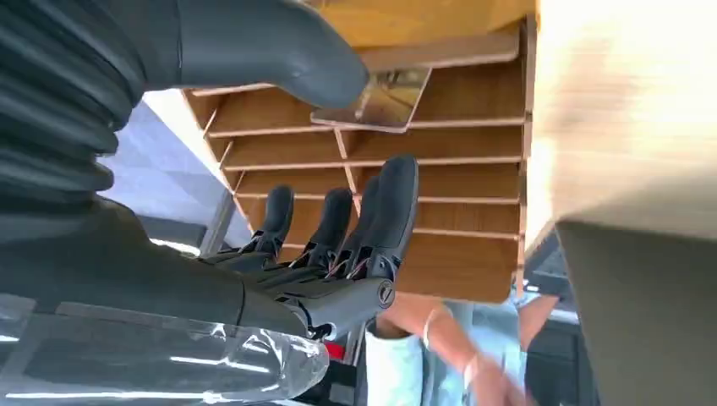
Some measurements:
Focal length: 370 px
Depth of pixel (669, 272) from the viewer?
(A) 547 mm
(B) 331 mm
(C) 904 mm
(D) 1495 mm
(B) 331 mm
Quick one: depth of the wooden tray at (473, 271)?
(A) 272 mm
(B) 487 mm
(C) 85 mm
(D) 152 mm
(A) 272 mm
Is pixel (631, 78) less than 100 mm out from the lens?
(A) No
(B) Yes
(A) No
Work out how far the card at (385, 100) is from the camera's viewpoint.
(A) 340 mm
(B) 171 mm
(B) 171 mm
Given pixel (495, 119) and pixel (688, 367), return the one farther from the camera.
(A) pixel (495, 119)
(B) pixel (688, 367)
(B) pixel (688, 367)
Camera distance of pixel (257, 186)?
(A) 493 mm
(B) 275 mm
(B) 275 mm
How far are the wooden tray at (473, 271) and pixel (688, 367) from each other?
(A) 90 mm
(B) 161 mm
(B) 161 mm
